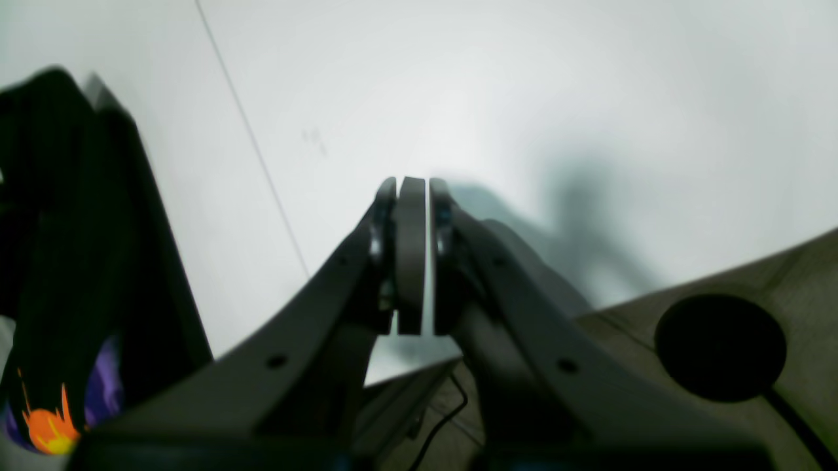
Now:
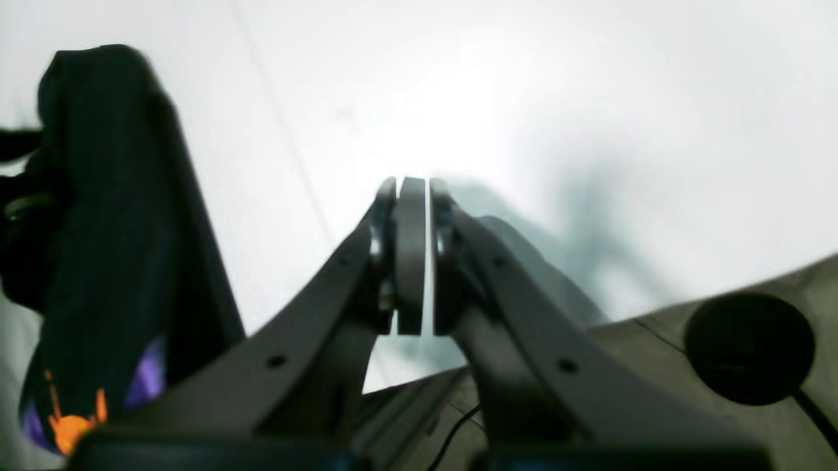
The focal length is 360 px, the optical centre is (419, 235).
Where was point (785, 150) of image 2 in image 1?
[702, 163]
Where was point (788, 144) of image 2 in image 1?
[704, 158]
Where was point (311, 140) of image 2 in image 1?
[278, 154]
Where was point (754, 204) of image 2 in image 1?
[676, 212]
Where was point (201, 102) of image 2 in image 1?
[172, 117]
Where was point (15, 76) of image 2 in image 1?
out of view
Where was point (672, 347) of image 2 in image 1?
[651, 350]
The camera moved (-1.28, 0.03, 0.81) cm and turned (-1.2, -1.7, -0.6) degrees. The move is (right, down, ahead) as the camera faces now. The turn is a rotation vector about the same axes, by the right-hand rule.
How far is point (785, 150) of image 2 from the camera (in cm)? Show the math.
In image 1: (702, 163)
Lens distortion: small
Without the rotation = (702, 163) rotated by (1.2, 1.7, 0.6) degrees = (722, 156)
Shift in x = 722 - 785 = -63 px
Pixels from centre = 722 - 419 = 303 px
Depth = (focal length * move right - pixels from centre * move ahead) / shift = (360 * (-1.28) - 303 * 0.81) / (-63) = (-460.8 - 245.43) / (-63) = -706.23 / (-63) = 11.2 cm
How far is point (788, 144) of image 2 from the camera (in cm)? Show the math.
In image 1: (704, 158)
Lens distortion: small
Without the rotation = (704, 158) rotated by (1.2, 1.7, 0.6) degrees = (724, 151)
Shift in x = 724 - 788 = -64 px
Pixels from centre = 724 - 419 = 305 px
Depth = (focal length * move right - pixels from centre * move ahead) / shift = (360 * (-1.28) - 305 * 0.81) / (-64) = (-460.8 - 247.05) / (-64) = -707.85 / (-64) = 11.1 cm
